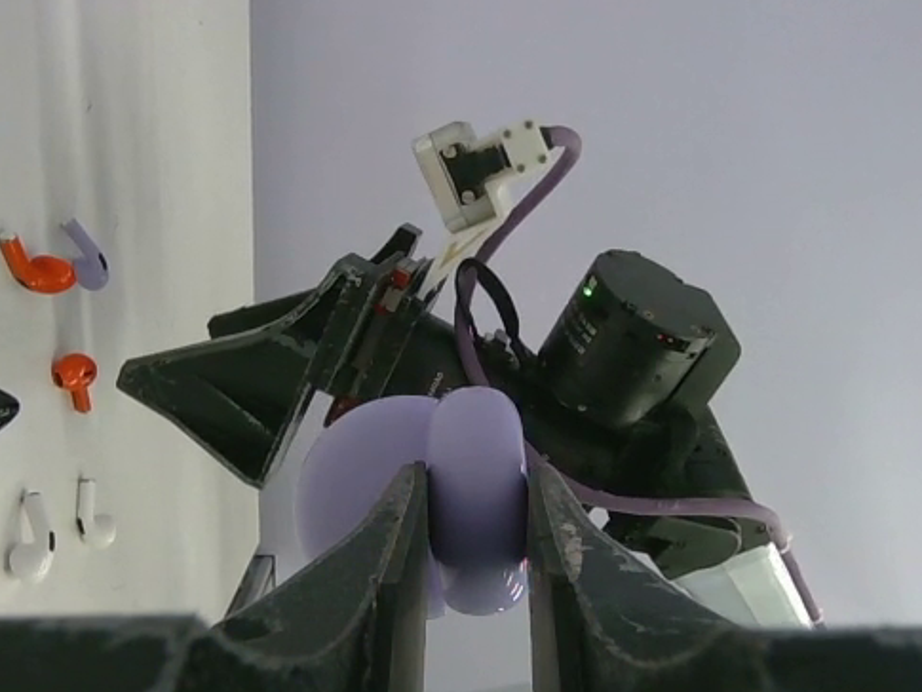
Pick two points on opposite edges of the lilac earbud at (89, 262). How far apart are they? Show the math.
Real span ≈ 2.9 cm
Endpoints: (78, 223), (97, 289)
Apparent span = sqrt((97 - 78)^2 + (289 - 223)^2) = 69 px
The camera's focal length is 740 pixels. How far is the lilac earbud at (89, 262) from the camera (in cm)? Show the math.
Distance = focal length * real span / apparent span = 740 * 2.9 / 69 = 31.1 cm
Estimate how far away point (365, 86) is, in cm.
76.7
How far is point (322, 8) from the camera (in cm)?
75.0
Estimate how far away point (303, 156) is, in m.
0.77
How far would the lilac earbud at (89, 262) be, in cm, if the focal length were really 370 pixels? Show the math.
Distance = focal length * real span / apparent span = 370 * 2.9 / 69 = 15.6 cm
